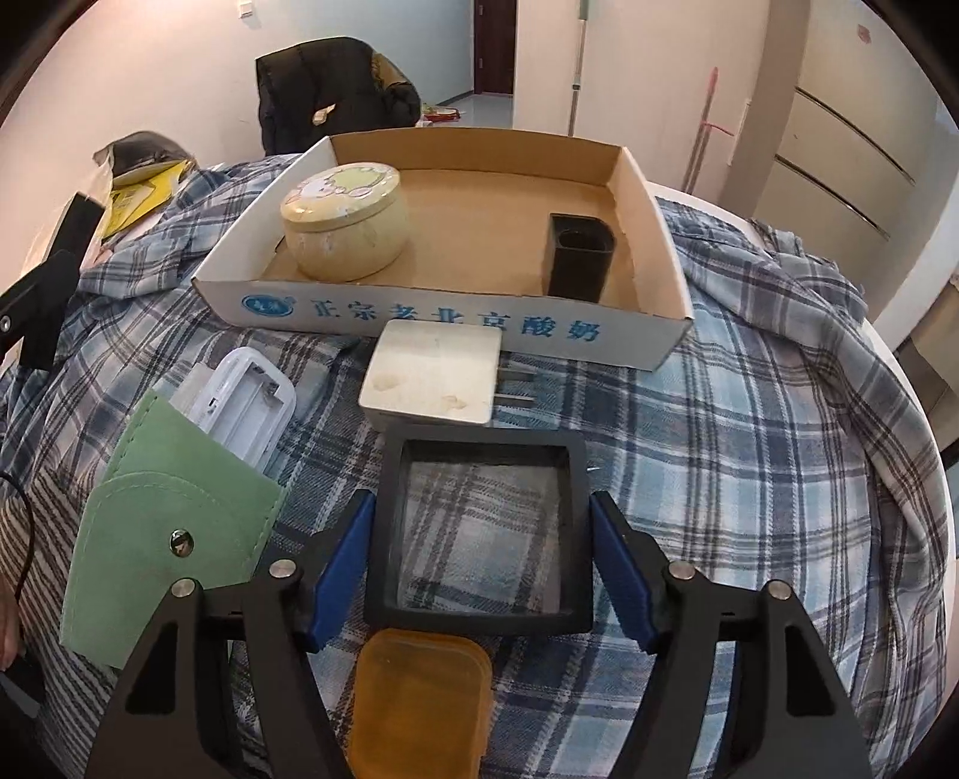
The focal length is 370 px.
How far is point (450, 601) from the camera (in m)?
0.111
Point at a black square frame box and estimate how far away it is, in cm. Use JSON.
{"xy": [479, 527], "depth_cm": 12.5}
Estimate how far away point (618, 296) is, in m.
0.185
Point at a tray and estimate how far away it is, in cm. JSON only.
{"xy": [456, 315], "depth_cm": 14.4}
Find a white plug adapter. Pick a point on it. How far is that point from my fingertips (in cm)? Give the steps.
Where the fingertips would meet: at (480, 501), depth ≈ 12.9 cm
White plug adapter: at (431, 372), depth ≈ 13.5 cm
Ahead = object depth - fingertip depth = 13.5 - 12.9 = 0.6 cm
Right of the fingertips ≈ -1.8 cm
Down from the fingertips ≈ -4.7 cm
Straight-line distance = √(ahead² + right² + down²) = √(0.6² + (-1.8)² + (-4.7)²) = 5.1 cm
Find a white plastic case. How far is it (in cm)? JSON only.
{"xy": [240, 395], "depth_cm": 12.3}
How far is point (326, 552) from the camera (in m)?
0.080
